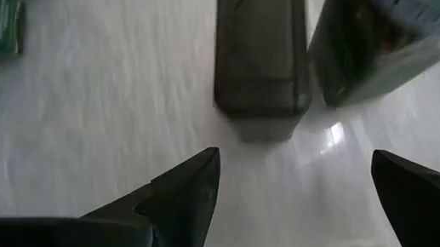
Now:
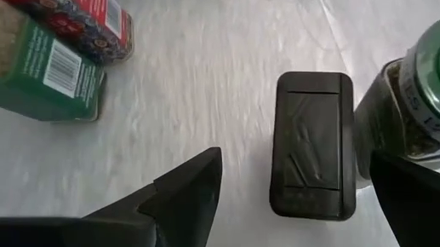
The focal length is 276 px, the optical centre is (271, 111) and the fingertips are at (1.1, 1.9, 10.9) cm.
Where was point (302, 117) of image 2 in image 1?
[246, 11]
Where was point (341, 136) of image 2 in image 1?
[294, 28]
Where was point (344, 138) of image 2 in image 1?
[297, 29]
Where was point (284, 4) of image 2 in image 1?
out of view
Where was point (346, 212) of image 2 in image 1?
[300, 107]
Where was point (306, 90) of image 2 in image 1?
out of view
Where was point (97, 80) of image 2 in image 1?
[11, 9]
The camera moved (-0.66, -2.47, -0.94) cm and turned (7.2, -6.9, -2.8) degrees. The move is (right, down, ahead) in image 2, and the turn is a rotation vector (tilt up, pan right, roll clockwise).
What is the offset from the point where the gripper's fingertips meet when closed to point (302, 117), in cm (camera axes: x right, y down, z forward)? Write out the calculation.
In image 1: (246, 11)
Lens distortion: small
Corrected for the turn = (246, 11) rotated by (-7.2, 6.9, 2.8) degrees = (284, 49)
Parallax in y = 49 − 117 = -68 px
Pixels from centre = 49 − 111 = -62 px
Depth = (focal length × move down − pixels from centre × move ahead) ÷ parallax = (276 × (-2.47) − (-62) × (-0.94)) ÷ (-68) = (-681.72 − 58.28) ÷ (-68) = -740 ÷ (-68) = 10.9 cm
Right of the camera = (x − centre x) × depth ÷ focal length = (302 − 271) × 10.9 ÷ 276 = 1.2 cm
Down from the camera = (y − centre y) × depth ÷ focal length = (117 − 111) × 10.9 ÷ 276 = 0.2 cm
Offset = (right, down, depth) − fingertips = (1.2, 0.2, 10.9) − (1.1, 1.9, 10.9) = (0.1, -1.7, 0.0) cm
If I closed now, would that point be between the fingertips? maybe
